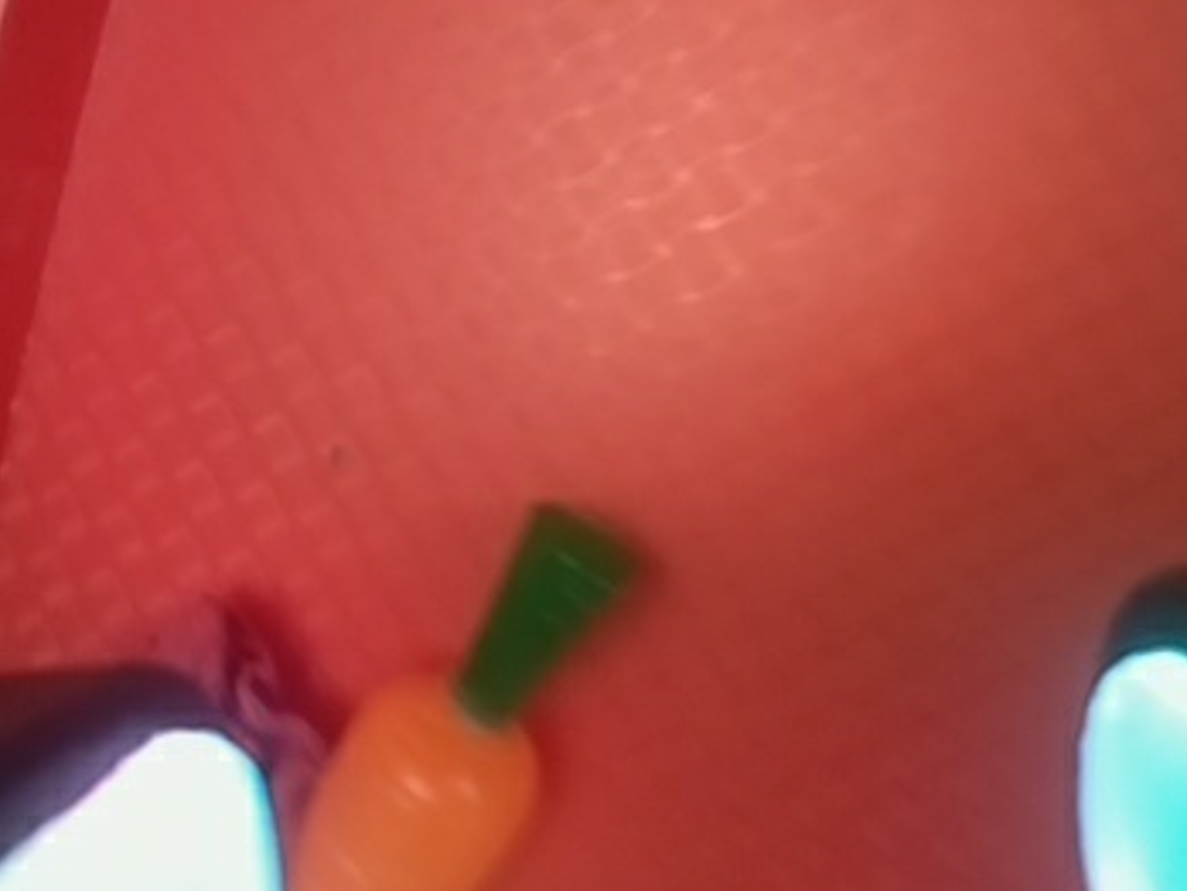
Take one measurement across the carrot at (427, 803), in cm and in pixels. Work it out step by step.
True size: about 2.8 cm
Opposite edges: (339, 748), (507, 853)
Size in pixels = sqrt((507 - 339)^2 + (853 - 748)^2) = 198 px
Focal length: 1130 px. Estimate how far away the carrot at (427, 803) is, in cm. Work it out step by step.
Distance = focal length * true size / size in pixels = 1130 * 2.8 / 198 = 16.0 cm
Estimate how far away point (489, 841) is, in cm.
15.9
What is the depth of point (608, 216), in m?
0.169
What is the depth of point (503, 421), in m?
0.171
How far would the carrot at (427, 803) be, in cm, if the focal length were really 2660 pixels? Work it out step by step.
Distance = focal length * true size / size in pixels = 2660 * 2.8 / 198 = 37.6 cm
